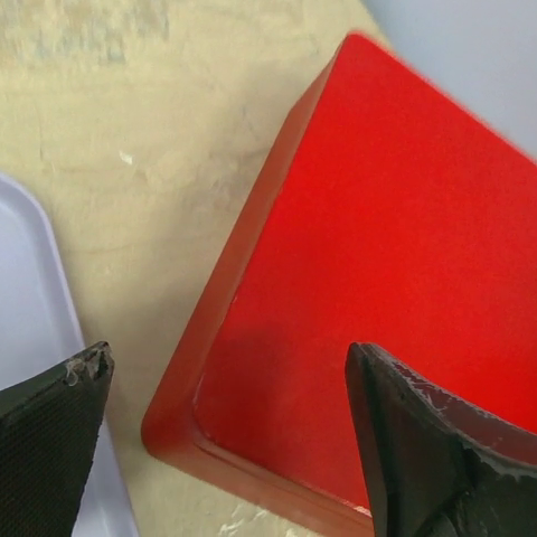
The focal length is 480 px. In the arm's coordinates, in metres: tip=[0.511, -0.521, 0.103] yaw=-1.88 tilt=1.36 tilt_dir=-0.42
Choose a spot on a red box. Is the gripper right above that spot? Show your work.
Red box: pixel (406, 246)
Going straight down, the gripper lands at: (218, 368)
Offset right in the picture: about 0.086 m
Offset up in the picture: about 0.067 m
Picture right, in the arm's axes = (cos(yaw), sin(yaw)) = (cos(-1.88), sin(-1.88)) = (-0.304, -0.953)
Picture up, in the arm's axes = (-sin(yaw), cos(yaw)) = (0.953, -0.304)
Move = offset right * picture right + offset up * picture up = 0.086 * (-0.304, -0.953) + 0.067 * (0.953, -0.304) = (0.038, -0.102) m
New position = tip + move = (0.511, -0.521) + (0.038, -0.102) = (0.549, -0.623) m
Length of the move = sqrt(0.038^2 + (-0.102)^2) = 0.109 m
Lined up (within 0.02 m)? 0.109 >= 0.02, so no
